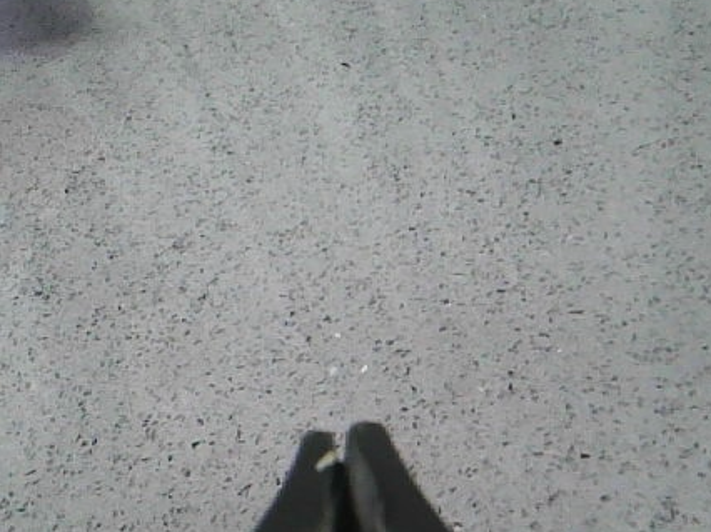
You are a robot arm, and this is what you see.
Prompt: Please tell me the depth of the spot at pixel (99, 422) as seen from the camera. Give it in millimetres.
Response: 303 mm

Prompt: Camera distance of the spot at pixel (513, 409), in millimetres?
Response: 269 mm

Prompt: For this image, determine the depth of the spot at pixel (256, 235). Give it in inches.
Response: 13.8 in

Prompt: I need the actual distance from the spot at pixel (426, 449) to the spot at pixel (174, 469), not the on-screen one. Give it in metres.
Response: 0.088 m

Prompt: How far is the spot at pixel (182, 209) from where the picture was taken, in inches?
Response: 14.7 in

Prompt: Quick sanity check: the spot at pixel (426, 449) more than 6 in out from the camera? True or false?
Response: true

